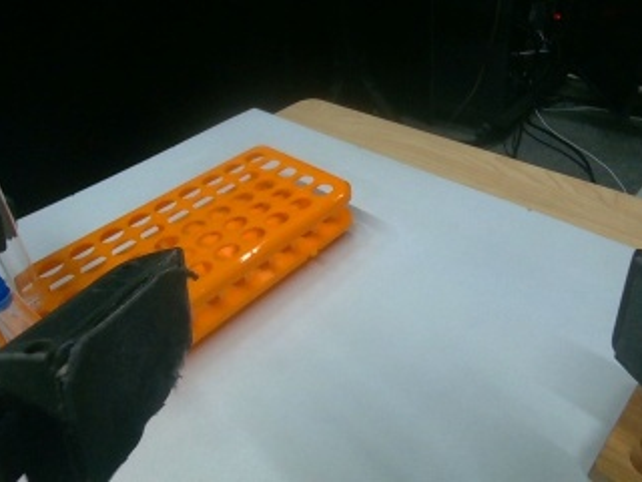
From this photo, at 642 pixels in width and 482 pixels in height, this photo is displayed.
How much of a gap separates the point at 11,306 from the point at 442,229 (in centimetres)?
28.6

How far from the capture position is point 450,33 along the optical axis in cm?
136.1

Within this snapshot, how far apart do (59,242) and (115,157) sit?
0.76 metres

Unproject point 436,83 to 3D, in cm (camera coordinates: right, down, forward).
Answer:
(40.3, -54.8, 148.3)

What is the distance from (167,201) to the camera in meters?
0.36

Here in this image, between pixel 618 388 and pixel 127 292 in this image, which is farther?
pixel 618 388

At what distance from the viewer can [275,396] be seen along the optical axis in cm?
26.6

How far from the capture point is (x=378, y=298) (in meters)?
0.31

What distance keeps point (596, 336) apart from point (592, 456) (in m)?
0.08

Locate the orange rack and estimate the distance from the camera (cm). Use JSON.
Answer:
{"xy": [203, 235], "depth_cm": 32.2}

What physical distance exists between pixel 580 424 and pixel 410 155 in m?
0.34

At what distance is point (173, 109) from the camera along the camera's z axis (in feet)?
3.92

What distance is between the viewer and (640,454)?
18.9 centimetres

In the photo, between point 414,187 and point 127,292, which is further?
point 414,187

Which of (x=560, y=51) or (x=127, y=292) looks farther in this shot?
(x=560, y=51)

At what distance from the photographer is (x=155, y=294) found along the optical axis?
0.07 m

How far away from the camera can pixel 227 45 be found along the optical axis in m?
1.26

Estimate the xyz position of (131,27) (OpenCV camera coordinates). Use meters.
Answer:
(-0.436, -0.496, 1.042)
